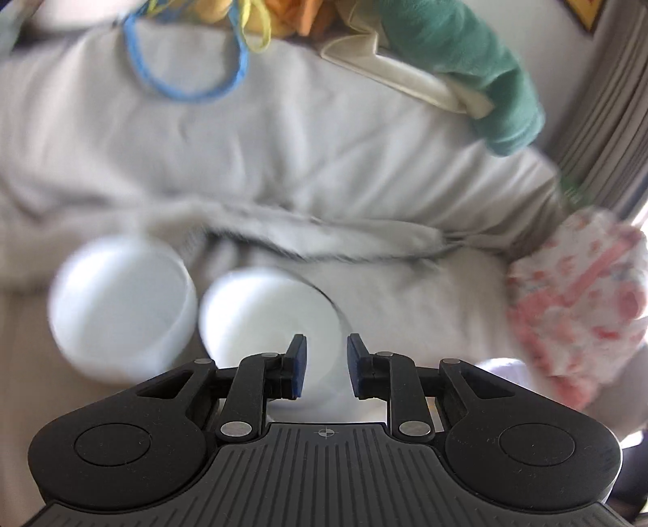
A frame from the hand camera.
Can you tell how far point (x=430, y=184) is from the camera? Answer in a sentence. Relative to the camera, point (x=430, y=184) sits at a depth of 52.7 cm.
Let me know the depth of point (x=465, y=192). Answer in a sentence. From the lens, point (x=465, y=192) is about 55.9 cm away.
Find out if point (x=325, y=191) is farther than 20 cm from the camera yep
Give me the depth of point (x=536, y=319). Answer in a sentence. Looking through the camera, point (x=536, y=319) is about 49.9 cm away.
